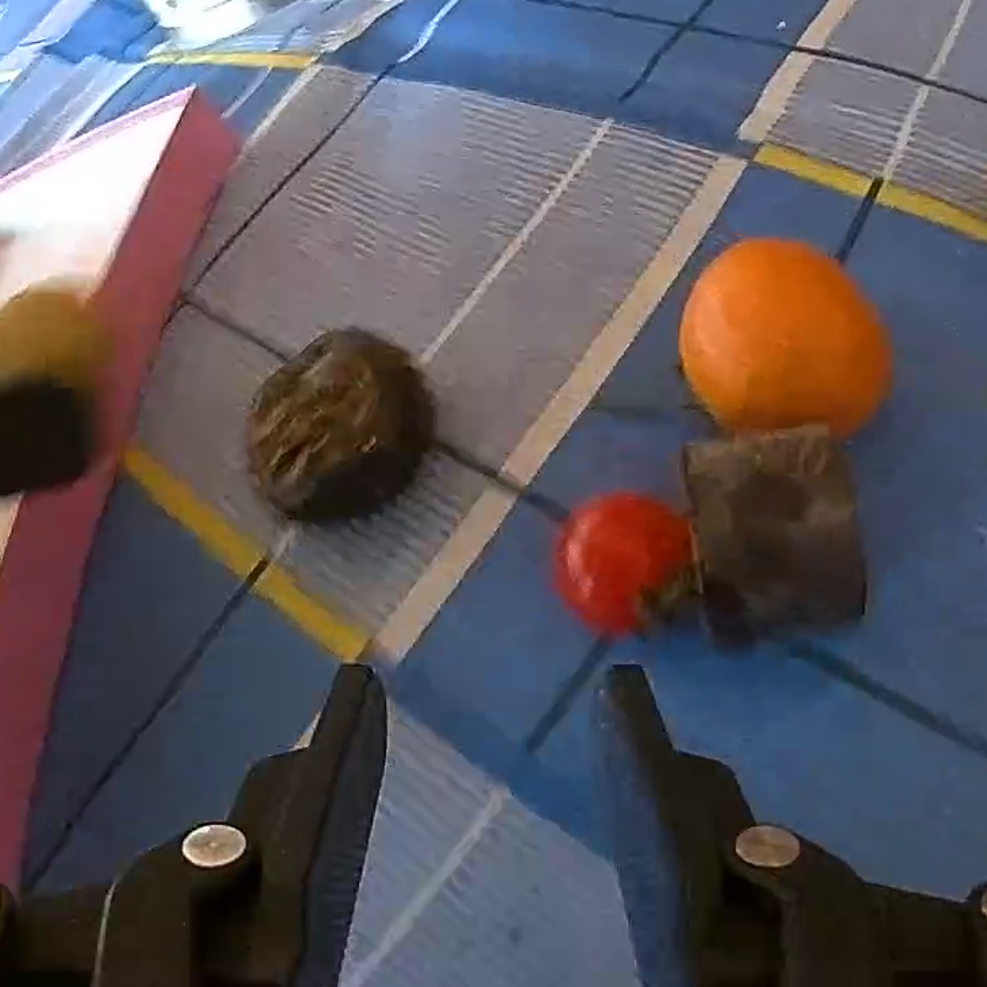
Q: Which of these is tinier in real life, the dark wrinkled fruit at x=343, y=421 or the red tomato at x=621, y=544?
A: The red tomato.
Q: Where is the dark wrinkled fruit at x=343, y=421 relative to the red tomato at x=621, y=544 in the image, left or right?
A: Left.
